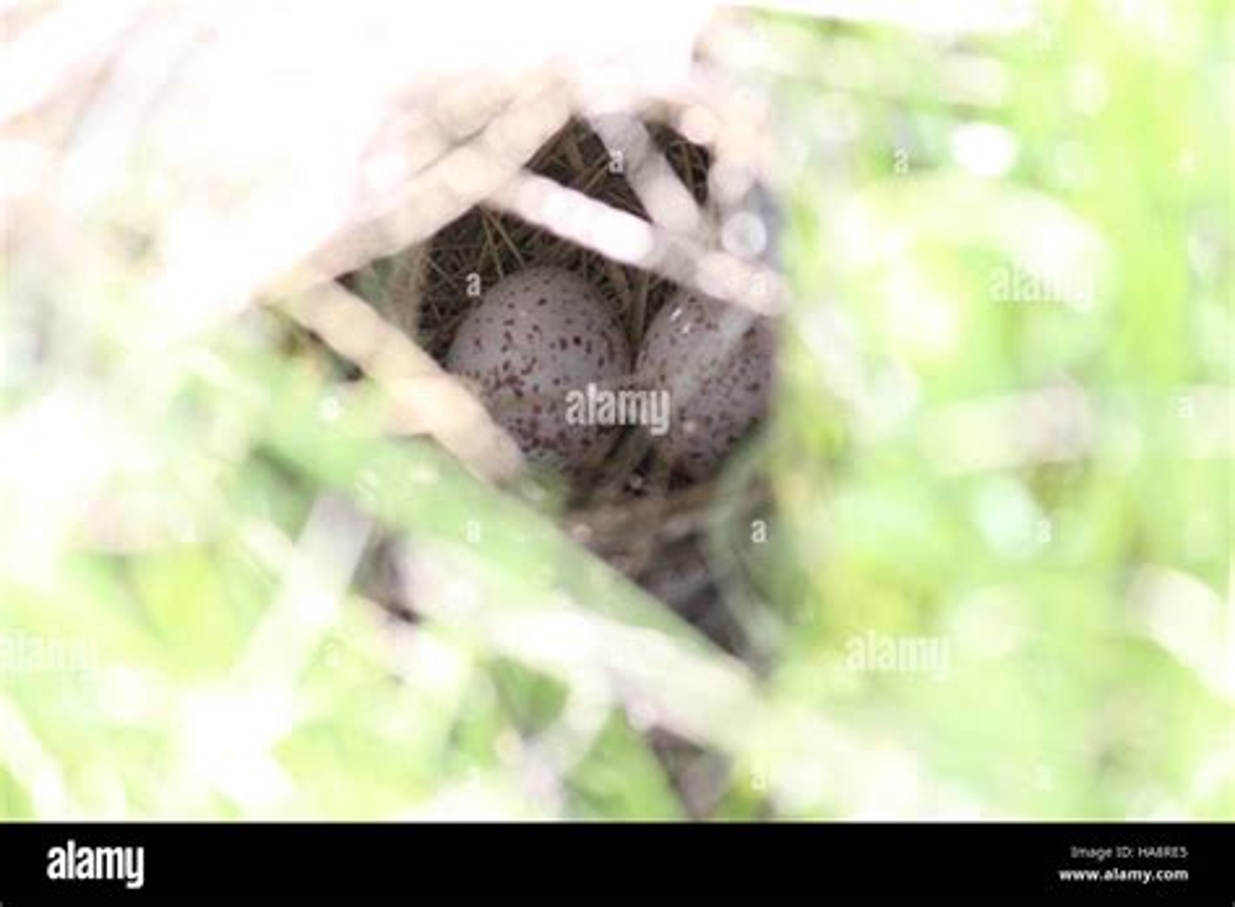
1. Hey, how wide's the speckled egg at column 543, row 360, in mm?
My estimate is 15 mm.
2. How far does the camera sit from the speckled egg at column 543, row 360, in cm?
It's roughly 22.8 cm from the lens.
